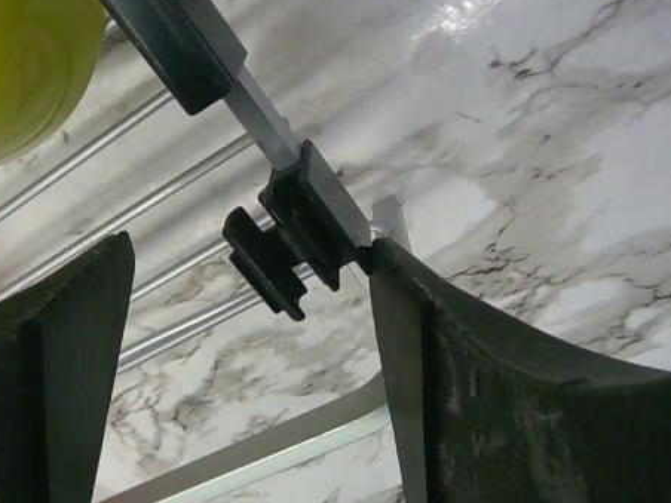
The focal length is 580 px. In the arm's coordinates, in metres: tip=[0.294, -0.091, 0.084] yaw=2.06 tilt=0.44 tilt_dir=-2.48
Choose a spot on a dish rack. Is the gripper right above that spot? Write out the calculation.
Dish rack: pixel (313, 233)
Spot straight below the gripper: (247, 251)
Gap right in the image ≈ 0.018 m
Gap up in the image ≈ 0.003 m
Image right, in the arm's axes = (cos(yaw), sin(yaw)) = (cos(2.06), sin(2.06)) = (-0.470, 0.883)
Image up, in the arm's axes = (-sin(yaw), cos(yaw)) = (-0.883, -0.470)
Move = gap right × image right + gap up × image up = 0.018 × (-0.470, 0.883) + 0.003 × (-0.883, -0.470) = (-0.011, 0.014) m
Goal = tip + move = (0.294, -0.091) + (-0.011, 0.014) = (0.283, -0.077) m
Length of the move = √((-0.011)² + 0.014²) = 0.018 m
Lined up (within 0.02 m)? 0.018 < 0.02, so yes
